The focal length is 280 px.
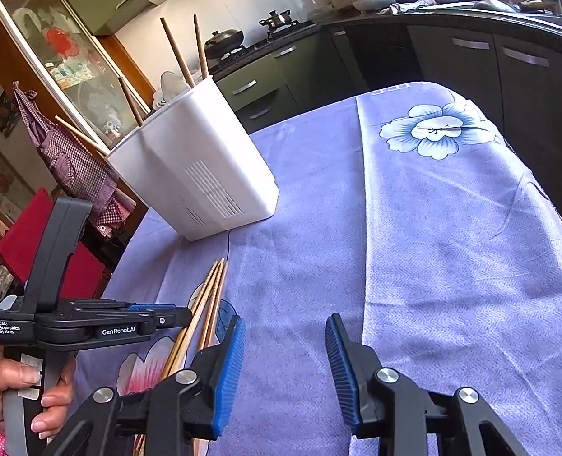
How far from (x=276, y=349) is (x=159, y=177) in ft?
0.68

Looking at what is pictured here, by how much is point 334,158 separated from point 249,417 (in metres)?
0.28

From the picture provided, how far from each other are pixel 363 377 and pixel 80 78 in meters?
1.75

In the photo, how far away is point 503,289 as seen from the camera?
132 mm

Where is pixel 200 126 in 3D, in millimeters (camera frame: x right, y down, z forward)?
(-68, -89, 222)

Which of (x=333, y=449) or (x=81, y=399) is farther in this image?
(x=81, y=399)

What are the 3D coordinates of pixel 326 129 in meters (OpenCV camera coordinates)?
(0.067, -0.147, 0.391)

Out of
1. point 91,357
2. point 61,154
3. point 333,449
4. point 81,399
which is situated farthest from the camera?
point 61,154

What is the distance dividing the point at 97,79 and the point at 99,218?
2.823 ft

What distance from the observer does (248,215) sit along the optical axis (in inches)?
11.75

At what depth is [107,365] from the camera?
0.868 ft

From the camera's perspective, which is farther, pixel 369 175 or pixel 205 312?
pixel 369 175

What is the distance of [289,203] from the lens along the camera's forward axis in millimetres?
303

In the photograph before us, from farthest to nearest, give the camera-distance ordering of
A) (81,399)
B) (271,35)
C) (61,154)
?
(271,35)
(61,154)
(81,399)

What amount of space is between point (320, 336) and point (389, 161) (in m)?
0.19

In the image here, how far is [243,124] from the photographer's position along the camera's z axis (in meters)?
1.70

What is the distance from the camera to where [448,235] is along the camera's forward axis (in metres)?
0.18

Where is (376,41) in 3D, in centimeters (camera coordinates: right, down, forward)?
(40.1, -81.5, 95.0)

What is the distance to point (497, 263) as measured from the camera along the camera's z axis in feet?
0.48

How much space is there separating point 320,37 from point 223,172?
1621mm

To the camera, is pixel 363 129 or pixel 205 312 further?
pixel 363 129

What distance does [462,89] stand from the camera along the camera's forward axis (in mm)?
625

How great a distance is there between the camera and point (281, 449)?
0.13 metres
